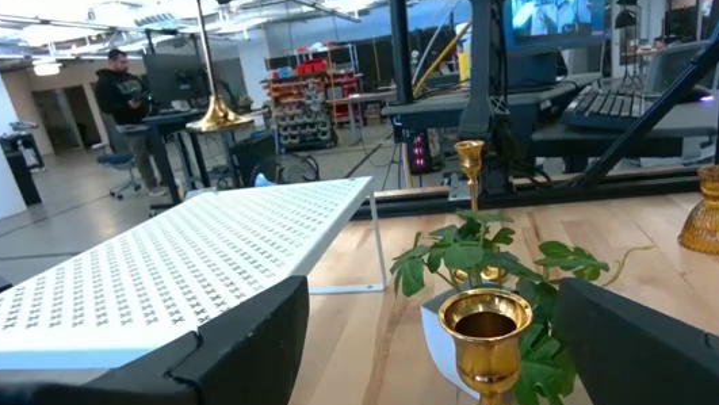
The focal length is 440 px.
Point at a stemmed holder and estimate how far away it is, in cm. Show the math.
Pixel: (711, 235)
Edge pixels: (713, 165), (713, 253)
Apparent size = 253 − 165 = 88 px
Physical size ≈ 10.6 cm
Depth = focal length × physical size ÷ apparent size = 440 × 10.6 ÷ 88 = 53.0 cm
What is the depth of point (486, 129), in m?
0.698
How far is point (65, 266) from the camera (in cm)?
36.8
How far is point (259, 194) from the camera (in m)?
0.490
